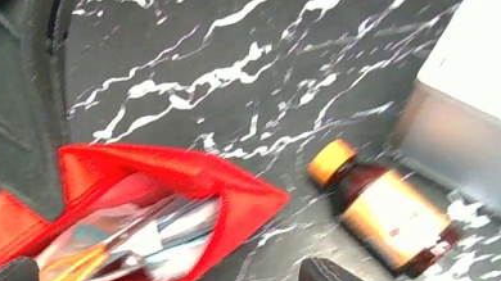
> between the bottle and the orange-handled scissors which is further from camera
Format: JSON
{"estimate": "bottle"}
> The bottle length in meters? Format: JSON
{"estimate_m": 0.098}
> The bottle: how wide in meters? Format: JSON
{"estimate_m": 0.045}
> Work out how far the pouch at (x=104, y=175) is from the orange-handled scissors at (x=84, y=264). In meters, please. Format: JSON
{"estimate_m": 0.049}
